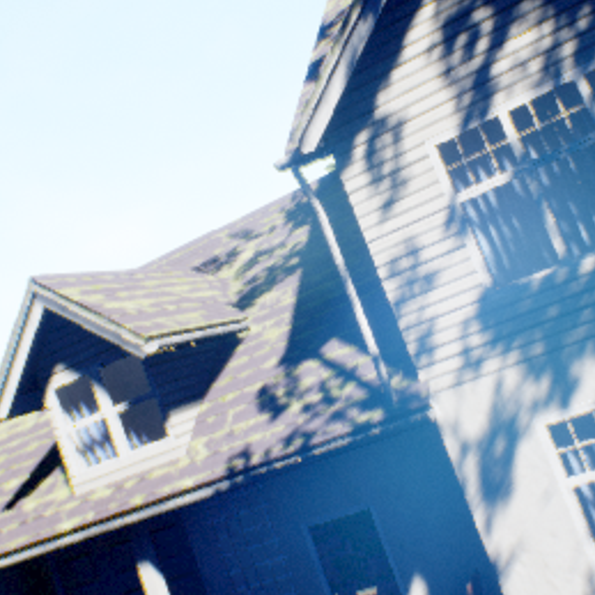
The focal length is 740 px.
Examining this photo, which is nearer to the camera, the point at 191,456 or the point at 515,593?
the point at 515,593

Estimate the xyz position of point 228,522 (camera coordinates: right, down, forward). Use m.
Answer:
(-1.00, 3.45, 11.81)

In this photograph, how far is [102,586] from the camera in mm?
14735

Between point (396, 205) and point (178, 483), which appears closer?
point (396, 205)

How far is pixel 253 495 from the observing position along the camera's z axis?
37.9 ft

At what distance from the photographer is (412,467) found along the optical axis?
10.4 m

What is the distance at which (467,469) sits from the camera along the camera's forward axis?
8.75 m

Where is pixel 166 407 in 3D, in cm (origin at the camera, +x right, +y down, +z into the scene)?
(-181, 154, 1089)

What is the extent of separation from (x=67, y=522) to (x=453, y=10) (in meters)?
8.93

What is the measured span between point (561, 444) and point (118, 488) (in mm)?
6366

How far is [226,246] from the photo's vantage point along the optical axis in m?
15.2

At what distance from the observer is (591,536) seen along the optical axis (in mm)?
8516

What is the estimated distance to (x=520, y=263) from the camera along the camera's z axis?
8.58 m

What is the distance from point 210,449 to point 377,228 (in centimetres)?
397

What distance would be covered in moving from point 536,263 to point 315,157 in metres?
3.00

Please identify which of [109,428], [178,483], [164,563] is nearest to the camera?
[178,483]

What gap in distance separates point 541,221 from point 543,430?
8.02 feet

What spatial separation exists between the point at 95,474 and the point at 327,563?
12.2 feet

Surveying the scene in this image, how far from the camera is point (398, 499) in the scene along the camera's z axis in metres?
10.5

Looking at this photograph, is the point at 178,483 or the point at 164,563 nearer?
the point at 178,483

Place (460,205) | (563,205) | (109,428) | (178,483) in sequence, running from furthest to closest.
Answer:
(109,428) → (178,483) → (460,205) → (563,205)

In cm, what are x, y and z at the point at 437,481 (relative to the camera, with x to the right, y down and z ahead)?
(199, 252, 1023)

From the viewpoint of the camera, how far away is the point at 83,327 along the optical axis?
451 inches
